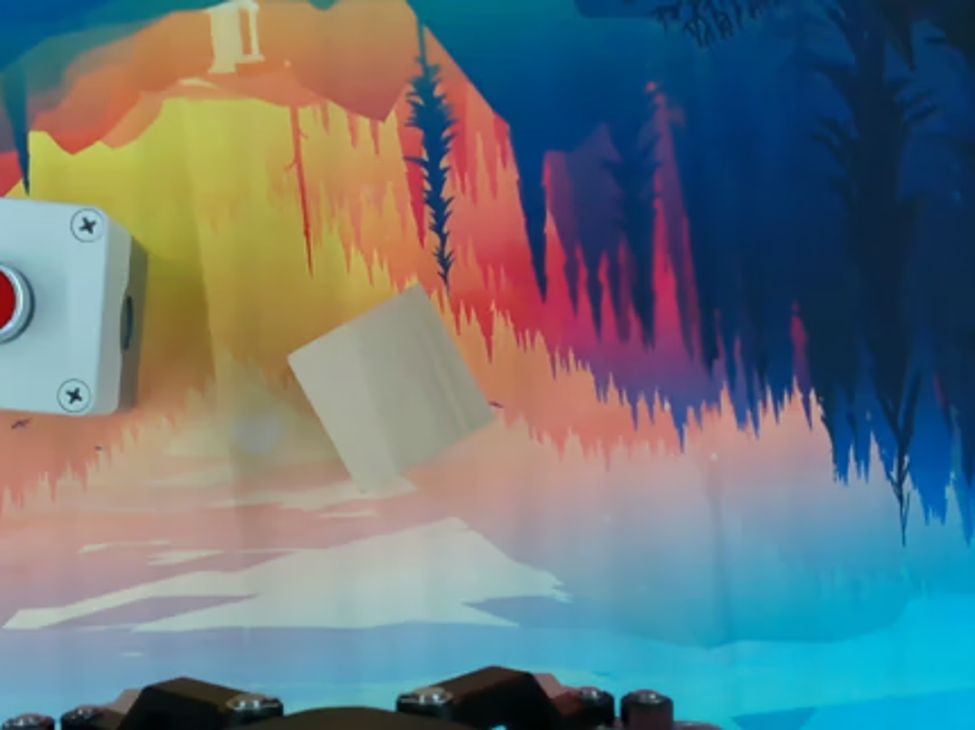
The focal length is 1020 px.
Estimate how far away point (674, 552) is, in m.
0.446
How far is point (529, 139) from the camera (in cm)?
44.0
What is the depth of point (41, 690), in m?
0.443
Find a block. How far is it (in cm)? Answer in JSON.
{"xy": [400, 404], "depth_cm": 38.8}
